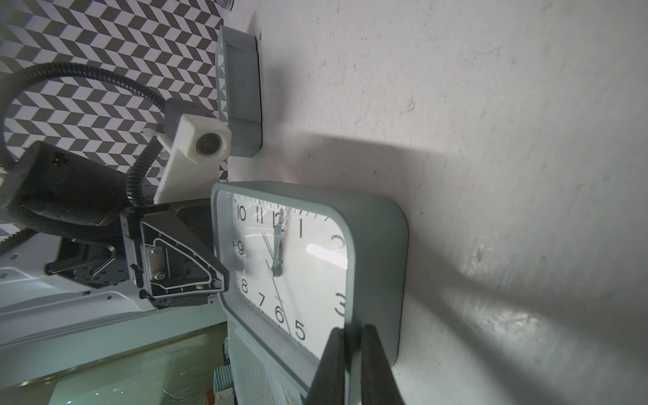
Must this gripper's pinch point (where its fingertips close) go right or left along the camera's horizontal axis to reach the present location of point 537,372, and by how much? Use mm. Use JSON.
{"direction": "right", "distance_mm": 66}

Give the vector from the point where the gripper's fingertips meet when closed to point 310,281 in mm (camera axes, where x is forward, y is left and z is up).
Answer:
(58, 15, 4)

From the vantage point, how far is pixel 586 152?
64 millimetres

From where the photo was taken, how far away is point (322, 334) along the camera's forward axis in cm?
14.7

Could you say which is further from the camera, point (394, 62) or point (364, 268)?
point (394, 62)

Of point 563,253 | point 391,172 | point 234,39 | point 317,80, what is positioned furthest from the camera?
point 234,39

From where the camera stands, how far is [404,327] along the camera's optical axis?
117 mm

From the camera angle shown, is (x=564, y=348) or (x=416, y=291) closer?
(x=564, y=348)

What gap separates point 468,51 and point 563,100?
3.7 cm

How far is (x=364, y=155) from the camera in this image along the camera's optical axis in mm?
137

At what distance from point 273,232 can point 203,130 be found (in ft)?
0.303

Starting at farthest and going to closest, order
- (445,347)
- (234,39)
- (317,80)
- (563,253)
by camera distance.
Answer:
(234,39)
(317,80)
(445,347)
(563,253)

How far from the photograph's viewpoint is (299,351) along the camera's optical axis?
159mm

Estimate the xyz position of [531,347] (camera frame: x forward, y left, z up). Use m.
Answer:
(0.075, -0.066, -0.044)

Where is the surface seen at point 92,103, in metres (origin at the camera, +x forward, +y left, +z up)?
(0.513, 0.543, 0.220)

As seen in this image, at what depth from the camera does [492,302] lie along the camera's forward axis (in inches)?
3.30

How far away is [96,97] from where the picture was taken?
0.512m

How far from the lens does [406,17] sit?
110 millimetres

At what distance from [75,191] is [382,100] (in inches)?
10.23

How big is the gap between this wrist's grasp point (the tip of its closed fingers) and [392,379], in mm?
34

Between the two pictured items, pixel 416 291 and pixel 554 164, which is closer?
pixel 554 164

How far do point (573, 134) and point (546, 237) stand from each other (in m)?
0.029

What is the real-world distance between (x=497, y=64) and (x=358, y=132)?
73mm

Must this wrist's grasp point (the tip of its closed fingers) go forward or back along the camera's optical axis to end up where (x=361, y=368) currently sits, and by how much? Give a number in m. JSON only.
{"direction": "back", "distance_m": 0.024}

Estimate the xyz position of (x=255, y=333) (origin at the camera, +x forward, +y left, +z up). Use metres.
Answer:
(0.177, 0.059, -0.092)

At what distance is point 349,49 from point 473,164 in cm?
10.6

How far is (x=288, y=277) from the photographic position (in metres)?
0.172
